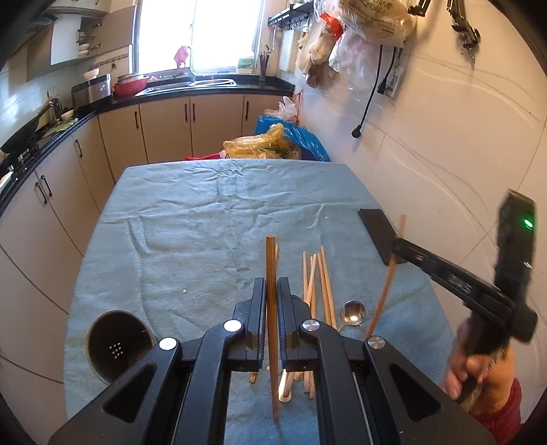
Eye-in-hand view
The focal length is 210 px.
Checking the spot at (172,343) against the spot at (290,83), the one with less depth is the spot at (172,343).
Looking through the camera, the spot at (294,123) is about 1212 mm away.
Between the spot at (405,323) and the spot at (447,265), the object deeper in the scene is the spot at (405,323).
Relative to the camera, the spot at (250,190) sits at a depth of 484 mm.
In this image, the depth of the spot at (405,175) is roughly 521 mm.
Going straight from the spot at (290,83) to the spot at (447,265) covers 1576 mm.
